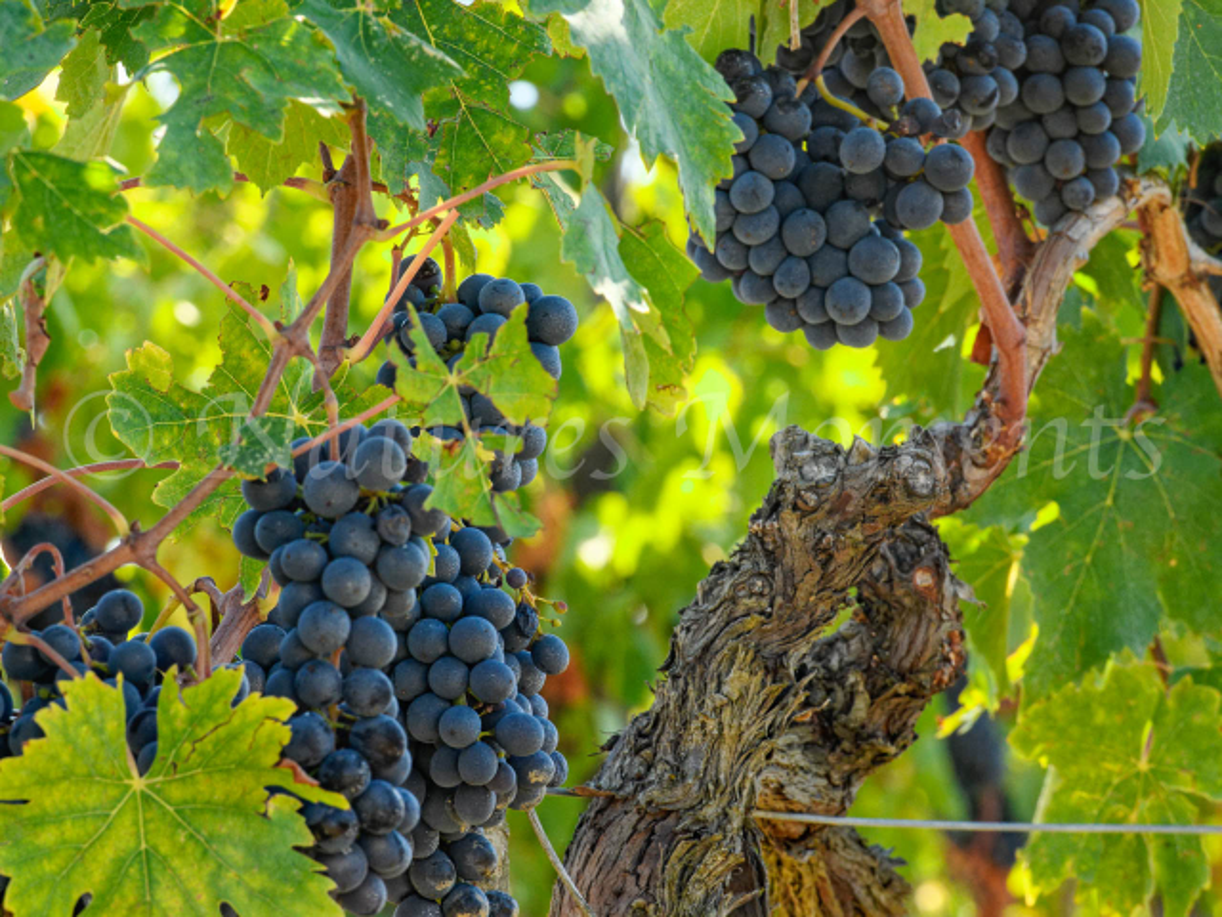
How far does the hanging grape bunch near column 833, row 199 lie from the point of view of this shot?
=> Around 71.6 cm.
I need the actual distance from the grape leaf near column 218, row 415 to the grape stem near column 478, row 193, not the on-screen one.
=> Around 11.2 cm.
At what distance from the camera does the grape leaf near column 218, row 415 appear?
=> Around 59.0 cm.
In terms of depth, which comes first from the camera: the point at column 268, row 736 or the grape stem near column 478, row 193?
=> The point at column 268, row 736.
For this photo, is the point at column 1207, row 404 or the point at column 860, row 190 closer to the camera?
=> The point at column 860, row 190.
Camera distance of the point at column 350, row 583?
=> Around 49.9 cm.
what is distance between the hanging grape bunch near column 833, row 199 and the point at column 350, row 583
=> Around 30.1 cm.
